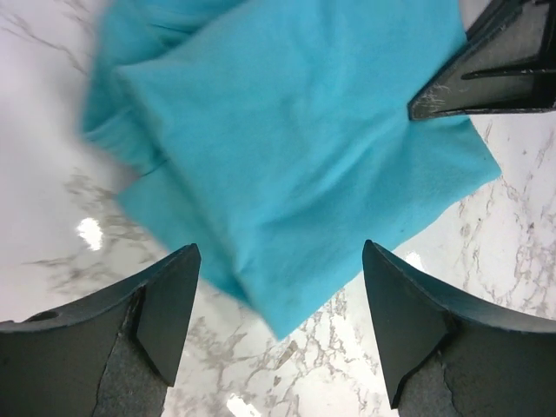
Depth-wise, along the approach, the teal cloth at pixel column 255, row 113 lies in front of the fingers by 73 mm.
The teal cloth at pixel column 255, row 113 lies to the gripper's left.
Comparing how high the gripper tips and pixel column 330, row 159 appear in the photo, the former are lower.
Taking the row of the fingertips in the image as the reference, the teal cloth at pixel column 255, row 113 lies above it.
